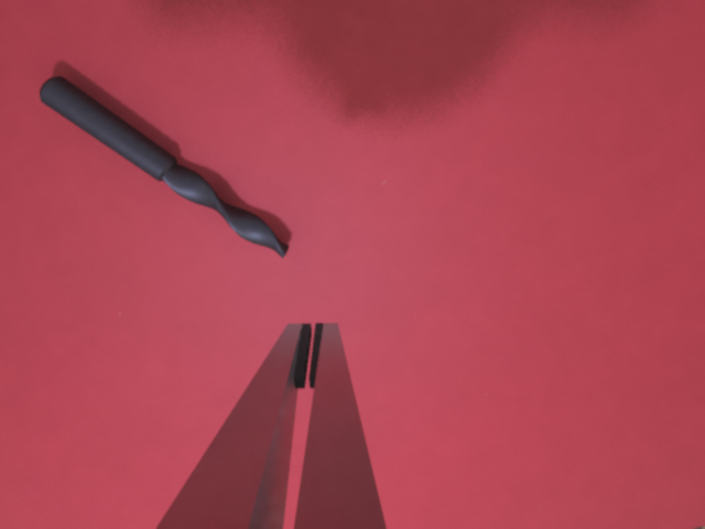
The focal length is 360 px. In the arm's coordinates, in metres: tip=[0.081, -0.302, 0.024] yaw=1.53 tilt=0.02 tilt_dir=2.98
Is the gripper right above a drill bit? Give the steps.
Drill bit: at (151, 158)
Where the gripper would land: (327, 216)
Gap right in the image ≈ -0.066 m
Gap up in the image ≈ 0.029 m
Image right, in the arm's axes = (cos(yaw), sin(yaw)) = (cos(1.53), sin(1.53)) = (0.041, 0.999)
Image up, in the arm's axes = (-sin(yaw), cos(yaw)) = (-0.999, 0.041)
Move = gap right × image right + gap up × image up = -0.066 × (0.041, 0.999) + 0.029 × (-0.999, 0.041) = (-0.032, -0.065) m
Goal = tip + move = (0.081, -0.302) + (-0.032, -0.065) = (0.049, -0.367) m
Length of the move = √((-0.032)² + (-0.065)²) = 0.072 m
Lined up (within 0.02 m)? 0.072 ≥ 0.02, so no
